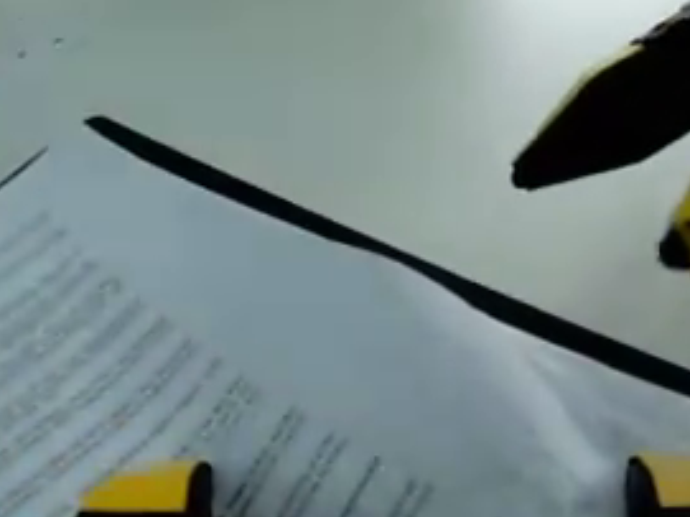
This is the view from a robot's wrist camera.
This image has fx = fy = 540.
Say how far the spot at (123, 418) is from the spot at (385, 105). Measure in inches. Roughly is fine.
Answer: The distance separating the spot at (123, 418) and the spot at (385, 105) is roughly 7 inches.
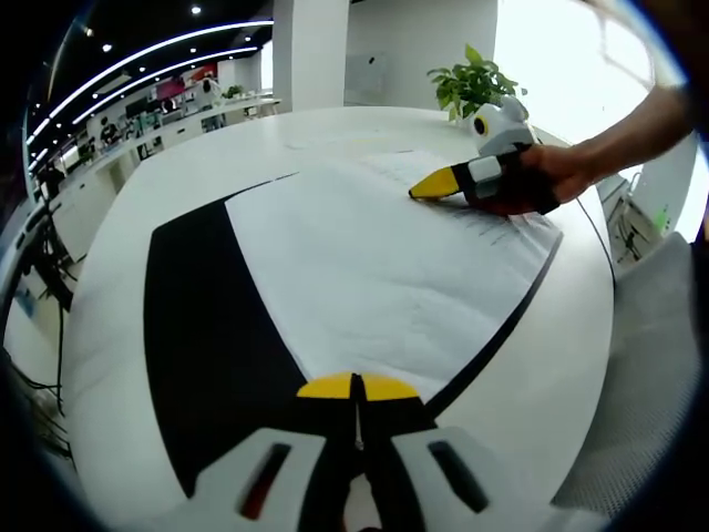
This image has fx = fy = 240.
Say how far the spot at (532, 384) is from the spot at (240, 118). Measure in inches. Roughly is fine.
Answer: The distance separating the spot at (532, 384) and the spot at (240, 118) is roughly 208 inches.
